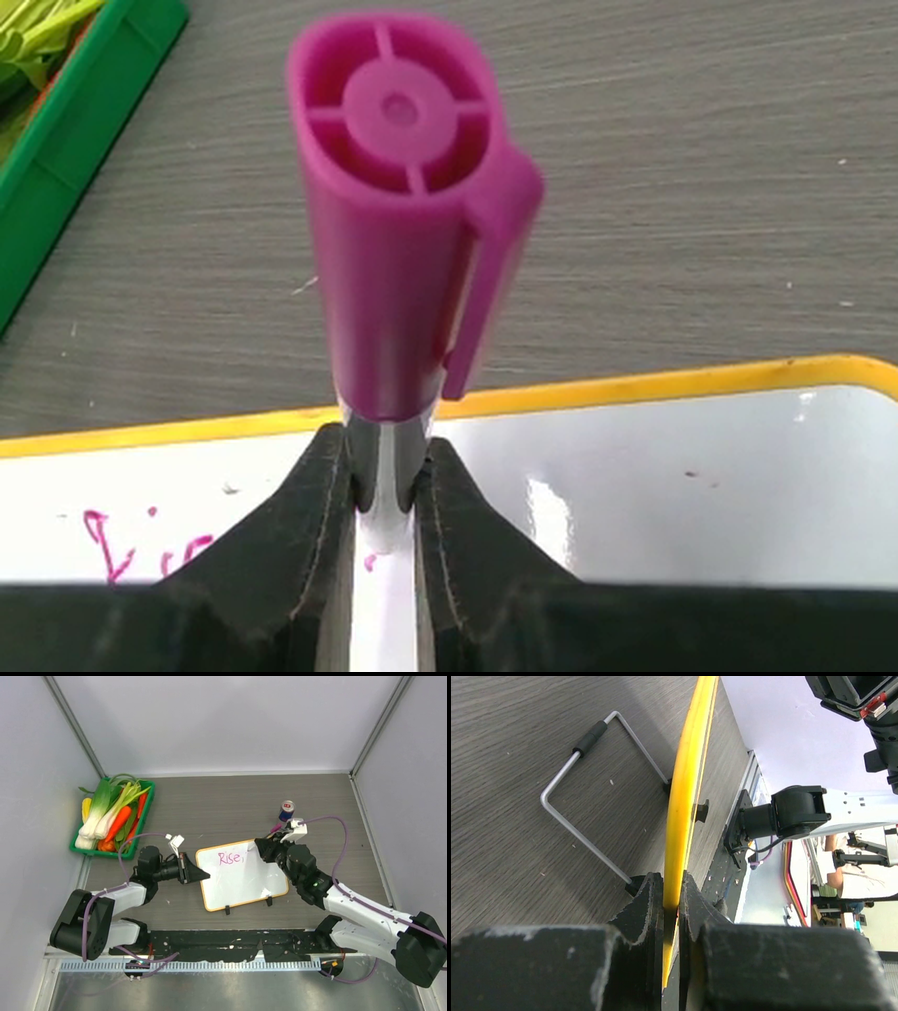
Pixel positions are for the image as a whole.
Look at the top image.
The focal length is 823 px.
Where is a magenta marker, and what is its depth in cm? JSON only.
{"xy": [398, 207], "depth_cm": 5.3}
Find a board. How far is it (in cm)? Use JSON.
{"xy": [712, 479], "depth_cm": 17.2}
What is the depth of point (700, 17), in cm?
38.9
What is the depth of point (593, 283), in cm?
35.7
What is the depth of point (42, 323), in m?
0.546
